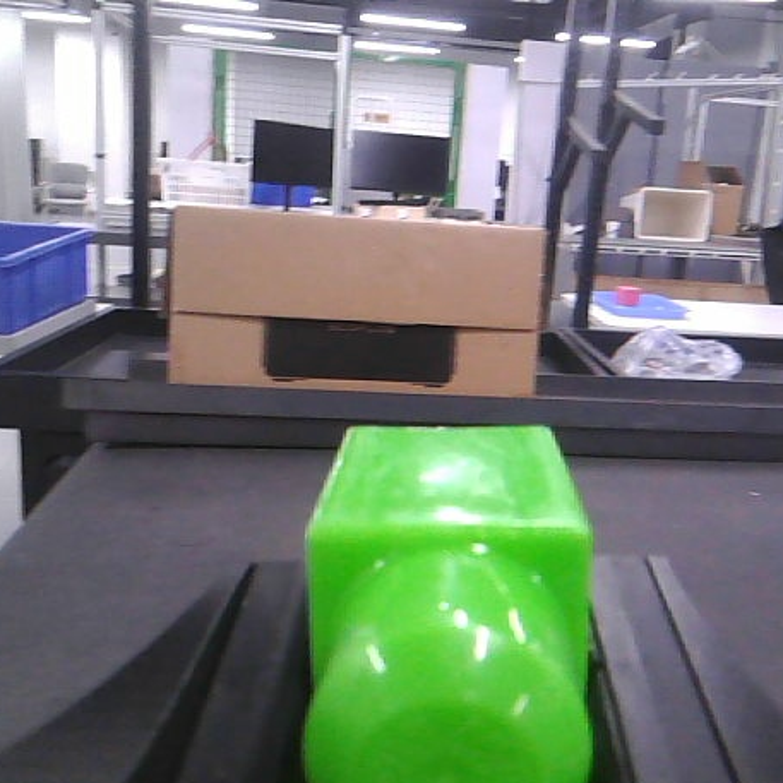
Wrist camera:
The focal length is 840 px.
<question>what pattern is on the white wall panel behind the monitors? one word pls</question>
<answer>Grid</answer>
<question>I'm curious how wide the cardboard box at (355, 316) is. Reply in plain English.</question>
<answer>I'd say 8.0 in.</answer>
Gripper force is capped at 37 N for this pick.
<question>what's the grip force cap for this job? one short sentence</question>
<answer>The grip force cap is 37 N.</answer>
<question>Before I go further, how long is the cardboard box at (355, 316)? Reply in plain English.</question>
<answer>It's 17.1 in long.</answer>
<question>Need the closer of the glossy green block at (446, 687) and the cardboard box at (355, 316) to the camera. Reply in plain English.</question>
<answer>The glossy green block, I think.</answer>
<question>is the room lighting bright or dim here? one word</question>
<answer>Bright</answer>
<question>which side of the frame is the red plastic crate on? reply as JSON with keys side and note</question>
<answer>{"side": "left", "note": "the plastic crate at the edge is blue, not red"}</answer>
